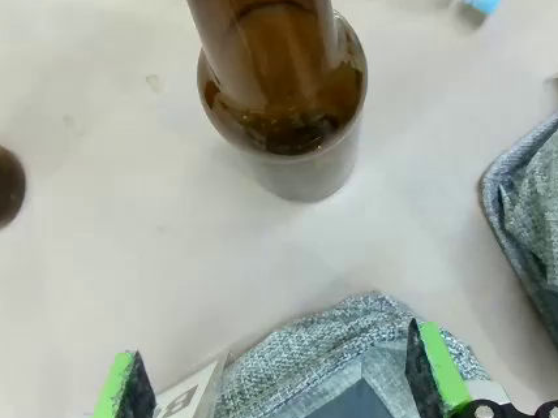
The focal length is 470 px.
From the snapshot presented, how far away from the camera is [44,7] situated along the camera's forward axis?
0.283 m

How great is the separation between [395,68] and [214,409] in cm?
19.7

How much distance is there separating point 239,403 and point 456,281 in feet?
0.434

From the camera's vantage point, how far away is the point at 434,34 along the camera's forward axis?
0.250 meters

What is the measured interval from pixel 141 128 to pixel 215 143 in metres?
0.046

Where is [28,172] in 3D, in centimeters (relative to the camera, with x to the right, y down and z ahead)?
(-15.7, -2.4, 26.7)

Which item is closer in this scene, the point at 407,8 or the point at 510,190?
the point at 510,190

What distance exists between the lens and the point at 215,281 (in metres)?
0.246

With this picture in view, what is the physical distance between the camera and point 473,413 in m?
0.090

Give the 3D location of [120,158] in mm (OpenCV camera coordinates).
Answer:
(-91, -30, 261)

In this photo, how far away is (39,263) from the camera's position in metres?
0.259

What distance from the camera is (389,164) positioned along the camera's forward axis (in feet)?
0.801

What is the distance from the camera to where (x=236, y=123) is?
0.437 feet

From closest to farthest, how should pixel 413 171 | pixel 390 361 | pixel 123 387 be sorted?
pixel 123 387 < pixel 390 361 < pixel 413 171

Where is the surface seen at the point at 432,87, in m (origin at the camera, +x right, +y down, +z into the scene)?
(0.085, -0.067, 0.247)

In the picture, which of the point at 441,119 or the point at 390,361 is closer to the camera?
the point at 390,361

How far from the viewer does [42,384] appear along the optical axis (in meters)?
0.250

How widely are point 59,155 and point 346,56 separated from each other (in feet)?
0.679

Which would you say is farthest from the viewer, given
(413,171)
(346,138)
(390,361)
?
(413,171)

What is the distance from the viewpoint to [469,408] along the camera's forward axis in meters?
0.093

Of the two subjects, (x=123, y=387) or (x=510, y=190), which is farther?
(x=510, y=190)

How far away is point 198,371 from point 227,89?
6.59 inches

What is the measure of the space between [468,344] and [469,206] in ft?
0.239
